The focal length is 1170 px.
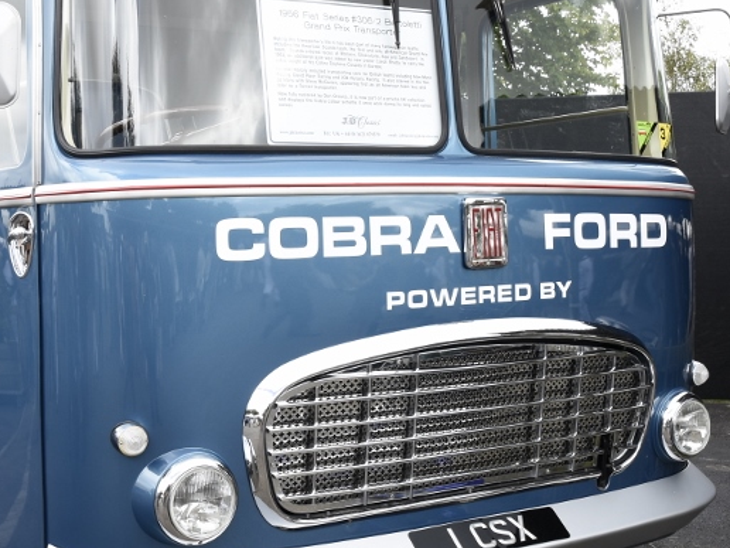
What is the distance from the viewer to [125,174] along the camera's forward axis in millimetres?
3281

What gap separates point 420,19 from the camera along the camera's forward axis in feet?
12.5

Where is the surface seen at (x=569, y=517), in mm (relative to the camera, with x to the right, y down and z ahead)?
(686, 819, 3974)

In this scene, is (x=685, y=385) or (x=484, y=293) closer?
(x=484, y=293)

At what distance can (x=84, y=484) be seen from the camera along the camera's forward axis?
335 centimetres

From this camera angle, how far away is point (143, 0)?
3.38 meters

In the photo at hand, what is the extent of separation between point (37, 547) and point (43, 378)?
53 cm

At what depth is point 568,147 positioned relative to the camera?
13.9 ft

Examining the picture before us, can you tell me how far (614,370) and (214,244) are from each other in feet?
5.18

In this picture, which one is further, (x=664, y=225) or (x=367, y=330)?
(x=664, y=225)

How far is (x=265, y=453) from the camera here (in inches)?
131

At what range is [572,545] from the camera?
3889 mm

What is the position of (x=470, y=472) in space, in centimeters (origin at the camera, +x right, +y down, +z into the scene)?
(34, 64, 379)

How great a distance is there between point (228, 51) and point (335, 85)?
14.3 inches

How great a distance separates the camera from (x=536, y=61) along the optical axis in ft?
13.8

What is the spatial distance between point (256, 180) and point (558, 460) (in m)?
1.47

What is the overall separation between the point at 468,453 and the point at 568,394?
45cm

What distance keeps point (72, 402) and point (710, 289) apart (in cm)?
938

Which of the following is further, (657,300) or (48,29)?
(657,300)

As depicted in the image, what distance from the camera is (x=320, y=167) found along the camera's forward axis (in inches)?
137

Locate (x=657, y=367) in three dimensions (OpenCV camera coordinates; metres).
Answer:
(1.04, 0.33, 4.24)
